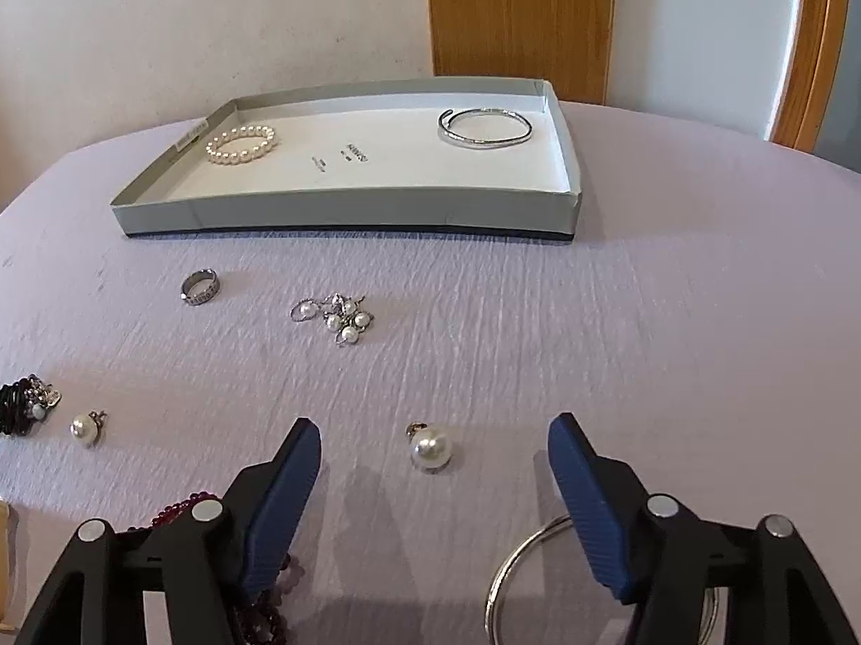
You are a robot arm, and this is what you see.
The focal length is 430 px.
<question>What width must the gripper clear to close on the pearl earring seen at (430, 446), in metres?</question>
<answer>About 0.014 metres across.</answer>
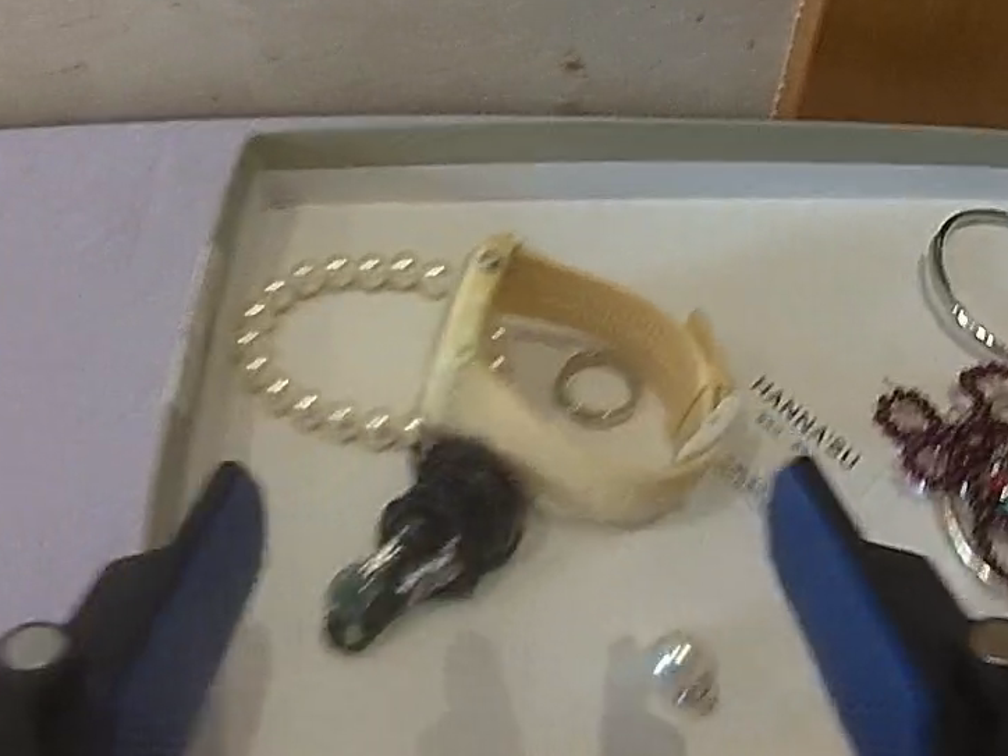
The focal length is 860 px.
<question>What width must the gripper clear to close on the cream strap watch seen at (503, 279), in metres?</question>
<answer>About 0.065 metres across.</answer>
